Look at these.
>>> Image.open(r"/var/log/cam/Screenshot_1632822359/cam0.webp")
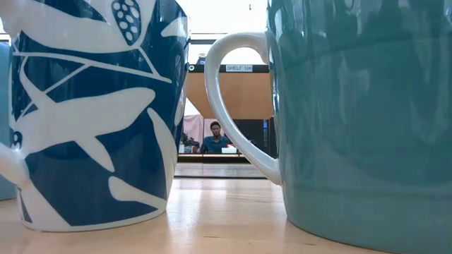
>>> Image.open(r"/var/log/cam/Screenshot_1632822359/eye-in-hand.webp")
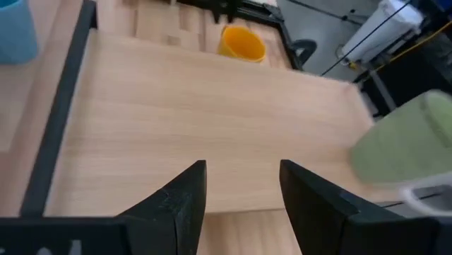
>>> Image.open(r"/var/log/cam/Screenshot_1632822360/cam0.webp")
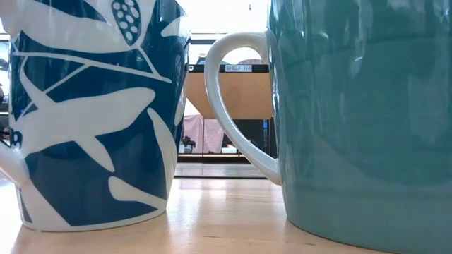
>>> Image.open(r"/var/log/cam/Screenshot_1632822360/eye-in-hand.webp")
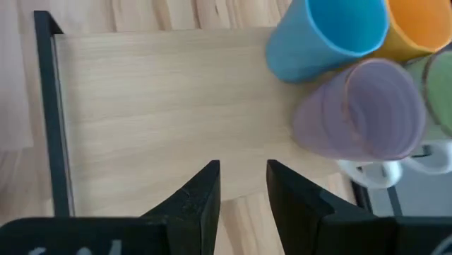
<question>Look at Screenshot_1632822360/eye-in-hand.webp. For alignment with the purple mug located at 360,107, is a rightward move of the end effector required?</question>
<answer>yep</answer>
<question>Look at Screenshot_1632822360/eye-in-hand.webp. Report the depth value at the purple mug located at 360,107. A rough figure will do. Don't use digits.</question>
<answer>nine inches</answer>
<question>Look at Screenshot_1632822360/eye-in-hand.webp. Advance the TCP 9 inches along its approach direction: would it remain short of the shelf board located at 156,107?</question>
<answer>nope</answer>
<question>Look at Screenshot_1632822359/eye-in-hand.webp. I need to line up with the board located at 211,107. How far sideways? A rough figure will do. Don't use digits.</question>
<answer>left: one inch</answer>
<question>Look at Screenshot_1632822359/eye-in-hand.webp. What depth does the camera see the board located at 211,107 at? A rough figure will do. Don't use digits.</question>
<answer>ten inches</answer>
